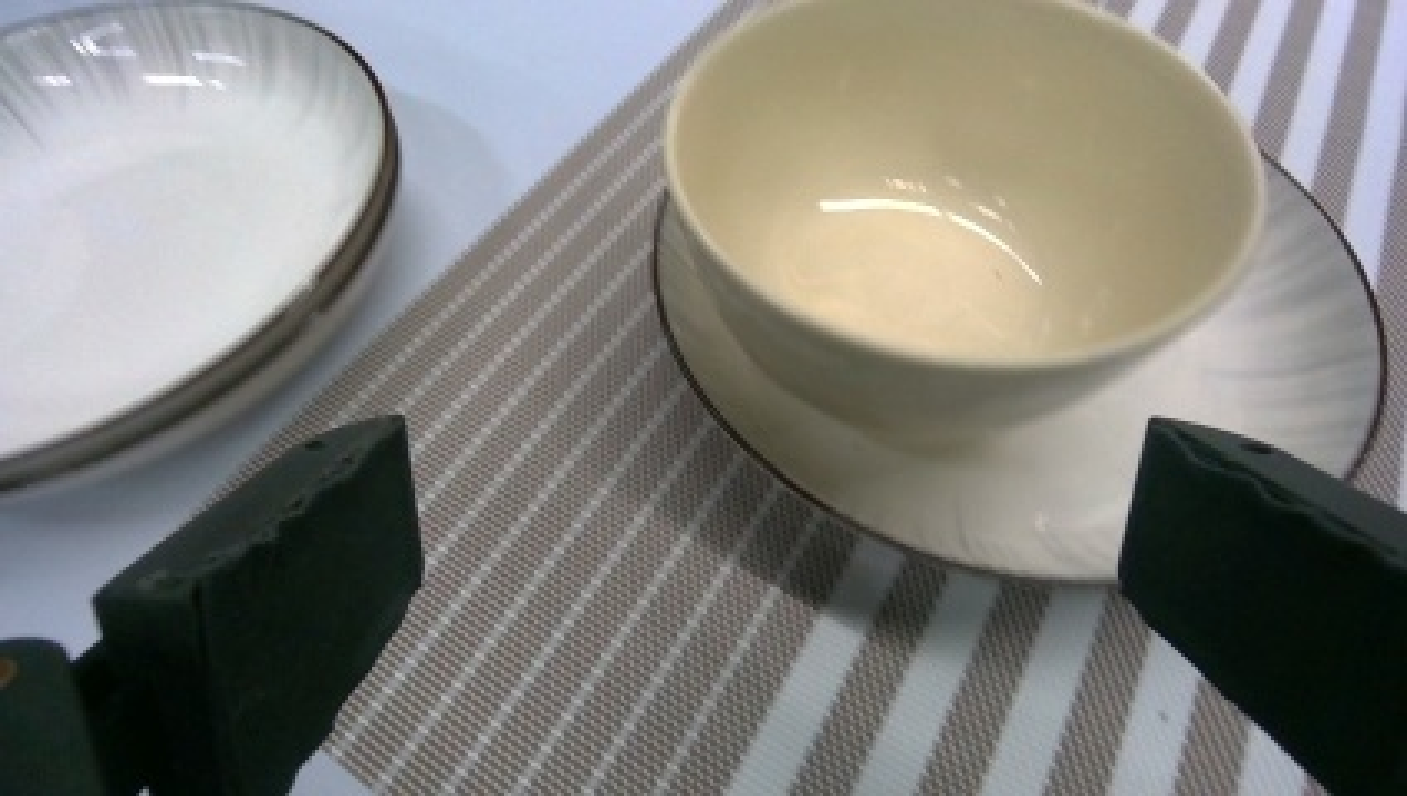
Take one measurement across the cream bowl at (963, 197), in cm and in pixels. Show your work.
Real span ≈ 10.8 cm
Edge pixels: (685, 223), (1259, 223)
Span in the image = 1259 - 685 = 574 px
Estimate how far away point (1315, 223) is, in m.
0.19
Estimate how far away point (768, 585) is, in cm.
17.4
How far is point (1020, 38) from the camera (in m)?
0.18
